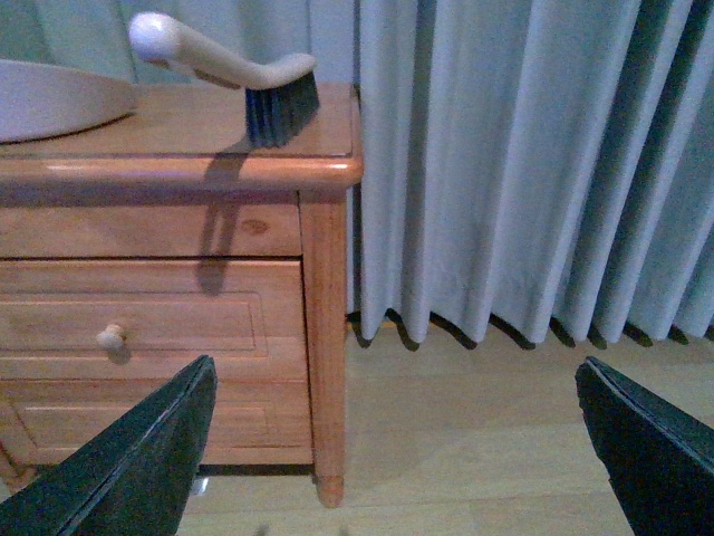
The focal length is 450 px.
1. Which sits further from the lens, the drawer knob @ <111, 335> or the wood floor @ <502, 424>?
The wood floor.
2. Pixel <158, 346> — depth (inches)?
Approx. 17.7in.
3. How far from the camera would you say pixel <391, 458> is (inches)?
Approx. 27.8in.
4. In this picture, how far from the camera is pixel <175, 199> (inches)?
Approx. 14.7in.
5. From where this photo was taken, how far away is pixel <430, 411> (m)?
Approx. 0.789m.
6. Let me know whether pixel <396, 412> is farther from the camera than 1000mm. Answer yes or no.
No.
